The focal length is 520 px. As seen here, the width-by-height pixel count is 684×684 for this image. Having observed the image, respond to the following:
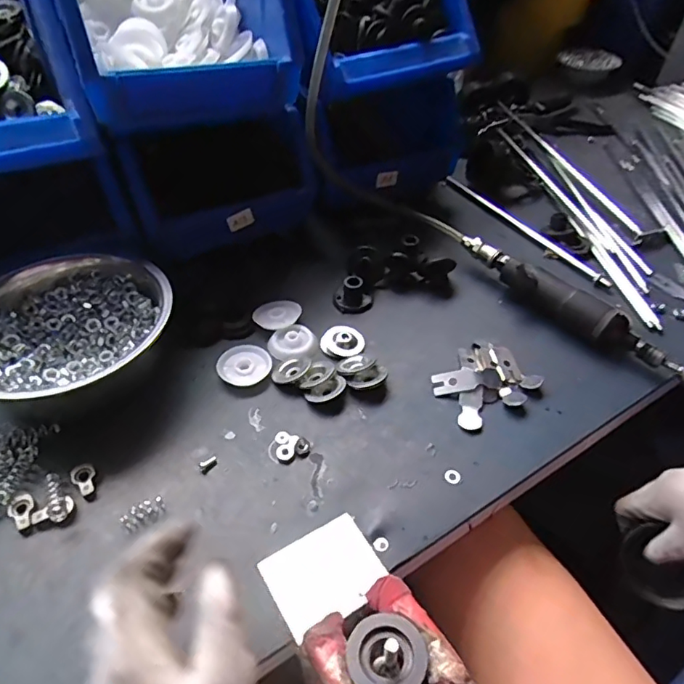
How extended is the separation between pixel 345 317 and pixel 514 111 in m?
0.559

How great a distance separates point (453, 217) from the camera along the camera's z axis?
717mm

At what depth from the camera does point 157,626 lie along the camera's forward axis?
0.243 meters

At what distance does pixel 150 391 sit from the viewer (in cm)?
47.0

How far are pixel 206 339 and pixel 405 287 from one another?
228 millimetres

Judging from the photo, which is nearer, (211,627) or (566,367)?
(211,627)

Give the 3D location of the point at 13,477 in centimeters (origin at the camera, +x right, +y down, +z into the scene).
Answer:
(-25.2, 10.4, 40.0)

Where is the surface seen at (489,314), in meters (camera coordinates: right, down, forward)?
(0.158, -0.030, 0.558)

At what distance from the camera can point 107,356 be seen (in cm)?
47.3

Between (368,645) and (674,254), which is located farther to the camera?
(674,254)

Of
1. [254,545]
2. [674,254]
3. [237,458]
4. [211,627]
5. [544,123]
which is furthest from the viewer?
[544,123]

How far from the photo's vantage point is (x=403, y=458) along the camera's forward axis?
0.428 metres

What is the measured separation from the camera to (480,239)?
23.01 inches

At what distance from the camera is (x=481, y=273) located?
59.7 centimetres

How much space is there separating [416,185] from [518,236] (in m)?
0.154

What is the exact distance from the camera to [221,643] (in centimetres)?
24.3

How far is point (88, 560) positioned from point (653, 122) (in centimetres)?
104.2

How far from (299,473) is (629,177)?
0.657 metres

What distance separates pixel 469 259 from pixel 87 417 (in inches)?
16.79

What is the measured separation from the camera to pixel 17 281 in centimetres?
44.5

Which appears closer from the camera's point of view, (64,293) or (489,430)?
(489,430)

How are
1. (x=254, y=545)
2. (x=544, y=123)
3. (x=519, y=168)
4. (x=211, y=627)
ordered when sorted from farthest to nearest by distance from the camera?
(x=544, y=123)
(x=519, y=168)
(x=254, y=545)
(x=211, y=627)

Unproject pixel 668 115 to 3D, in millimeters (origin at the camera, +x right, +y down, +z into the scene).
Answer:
(571, -397, 910)
